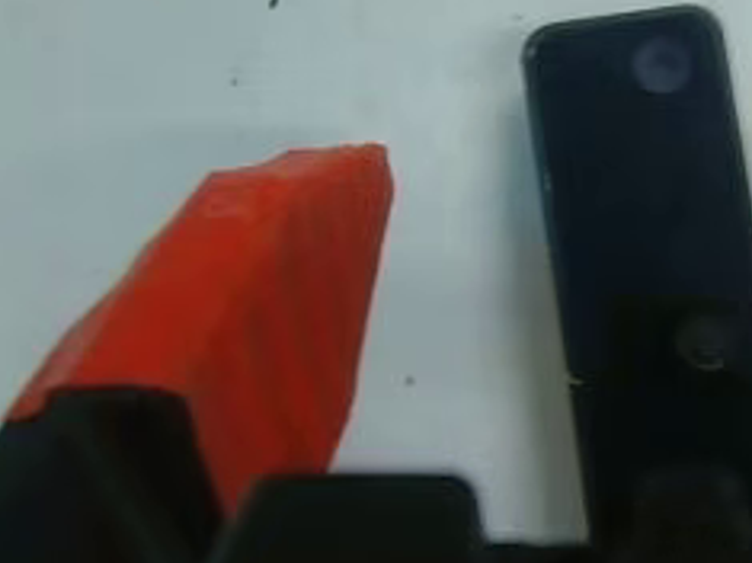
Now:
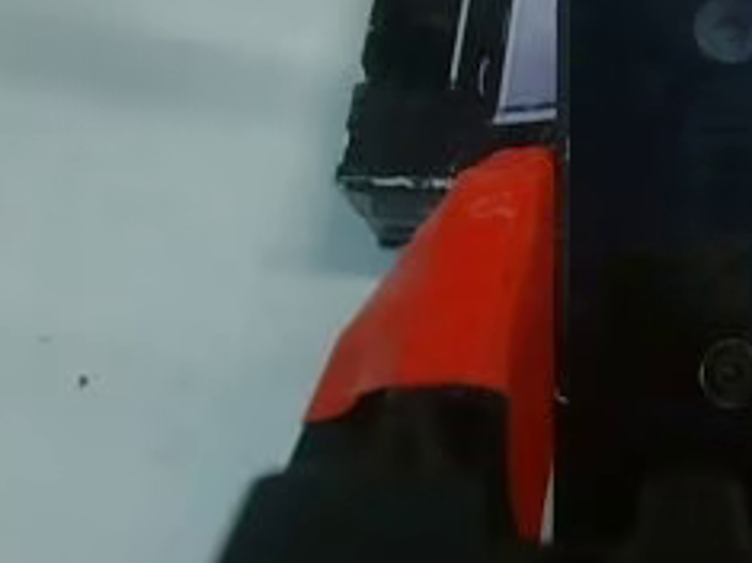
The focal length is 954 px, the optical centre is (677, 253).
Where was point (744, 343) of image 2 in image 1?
moved
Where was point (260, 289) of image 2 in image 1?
out of view
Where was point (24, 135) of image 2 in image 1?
out of view
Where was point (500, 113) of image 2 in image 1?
out of view
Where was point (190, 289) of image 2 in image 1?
out of view
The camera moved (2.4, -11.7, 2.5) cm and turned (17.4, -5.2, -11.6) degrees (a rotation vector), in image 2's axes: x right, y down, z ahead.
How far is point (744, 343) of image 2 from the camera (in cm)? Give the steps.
Same point in image 1: it moved, so can't triangulate
Depth by eye ≈ 10.8 cm
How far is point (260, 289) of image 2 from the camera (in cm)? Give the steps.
Same point in image 1: out of view, so can't triangulate
Depth by eye ≈ 17.2 cm
